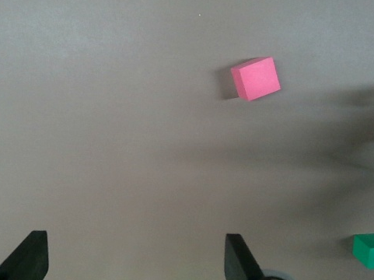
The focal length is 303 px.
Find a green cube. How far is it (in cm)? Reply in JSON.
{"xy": [373, 250], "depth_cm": 61.0}
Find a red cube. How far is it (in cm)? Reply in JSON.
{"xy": [255, 79], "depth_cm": 51.7}
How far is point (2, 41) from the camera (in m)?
0.560
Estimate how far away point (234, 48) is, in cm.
56.1
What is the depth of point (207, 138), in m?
0.603
